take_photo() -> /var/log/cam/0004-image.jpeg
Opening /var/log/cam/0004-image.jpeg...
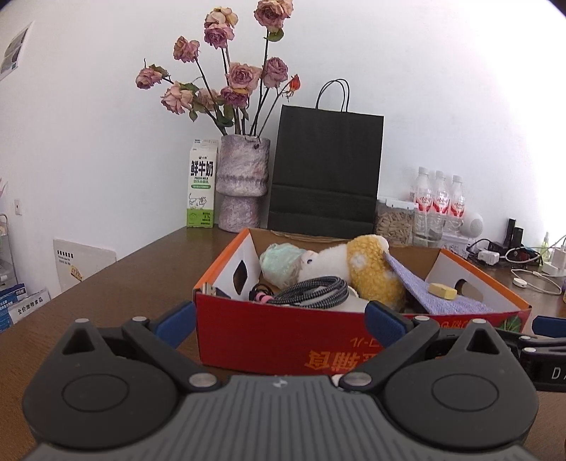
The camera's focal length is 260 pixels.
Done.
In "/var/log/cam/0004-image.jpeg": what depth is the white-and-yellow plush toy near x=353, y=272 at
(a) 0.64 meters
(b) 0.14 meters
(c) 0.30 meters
c
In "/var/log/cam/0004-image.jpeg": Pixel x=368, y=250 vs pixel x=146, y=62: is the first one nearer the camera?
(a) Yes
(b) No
a
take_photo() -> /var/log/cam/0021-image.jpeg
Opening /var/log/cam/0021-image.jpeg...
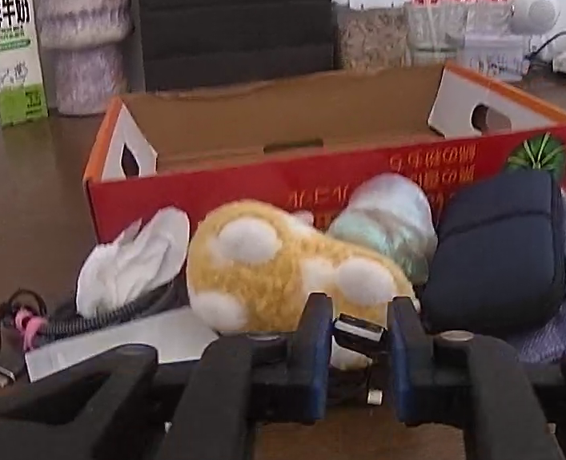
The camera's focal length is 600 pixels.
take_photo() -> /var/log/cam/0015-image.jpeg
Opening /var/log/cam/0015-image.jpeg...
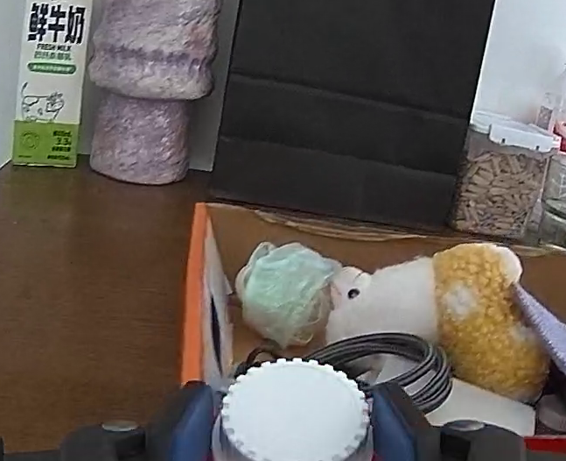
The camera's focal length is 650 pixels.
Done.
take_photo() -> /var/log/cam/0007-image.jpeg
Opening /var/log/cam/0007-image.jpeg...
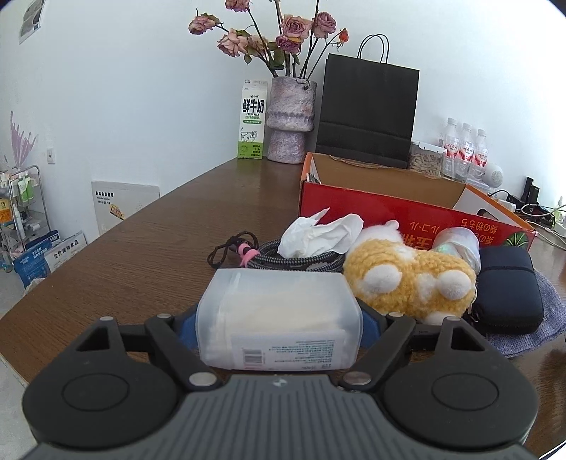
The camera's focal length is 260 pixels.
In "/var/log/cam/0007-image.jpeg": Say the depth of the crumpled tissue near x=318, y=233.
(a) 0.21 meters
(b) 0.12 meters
a
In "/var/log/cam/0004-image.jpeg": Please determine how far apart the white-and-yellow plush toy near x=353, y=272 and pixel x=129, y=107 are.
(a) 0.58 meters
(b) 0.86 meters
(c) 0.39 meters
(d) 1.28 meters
b
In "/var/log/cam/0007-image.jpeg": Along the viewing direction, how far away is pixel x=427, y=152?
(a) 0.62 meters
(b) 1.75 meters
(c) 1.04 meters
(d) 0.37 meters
a
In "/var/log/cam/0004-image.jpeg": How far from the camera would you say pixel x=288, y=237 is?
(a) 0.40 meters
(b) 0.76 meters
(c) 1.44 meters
a
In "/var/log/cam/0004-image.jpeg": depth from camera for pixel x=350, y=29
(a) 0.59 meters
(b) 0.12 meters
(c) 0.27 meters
a
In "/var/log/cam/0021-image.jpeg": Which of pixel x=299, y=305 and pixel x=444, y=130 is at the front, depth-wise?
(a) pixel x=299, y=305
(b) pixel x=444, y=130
a
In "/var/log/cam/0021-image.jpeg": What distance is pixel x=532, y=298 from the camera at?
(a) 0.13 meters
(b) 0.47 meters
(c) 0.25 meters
c
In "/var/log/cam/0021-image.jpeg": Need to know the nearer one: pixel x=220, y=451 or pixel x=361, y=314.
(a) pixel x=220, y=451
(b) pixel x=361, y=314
a
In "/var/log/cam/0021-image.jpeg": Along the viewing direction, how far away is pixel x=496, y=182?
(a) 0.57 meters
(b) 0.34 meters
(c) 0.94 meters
b
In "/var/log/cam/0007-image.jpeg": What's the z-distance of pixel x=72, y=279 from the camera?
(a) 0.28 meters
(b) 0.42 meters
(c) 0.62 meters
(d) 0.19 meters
d
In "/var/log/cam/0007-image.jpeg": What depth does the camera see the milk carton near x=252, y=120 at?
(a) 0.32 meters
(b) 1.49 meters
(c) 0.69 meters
c
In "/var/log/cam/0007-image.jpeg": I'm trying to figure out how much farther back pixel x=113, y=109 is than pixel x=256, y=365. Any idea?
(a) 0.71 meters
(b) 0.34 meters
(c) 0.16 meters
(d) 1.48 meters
a
